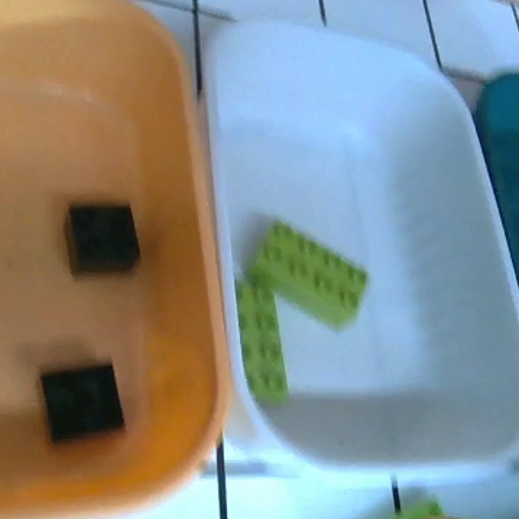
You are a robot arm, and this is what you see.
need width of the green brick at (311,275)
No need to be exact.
3 cm.
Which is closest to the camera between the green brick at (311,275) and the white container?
The green brick.
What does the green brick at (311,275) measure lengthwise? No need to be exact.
6 cm.
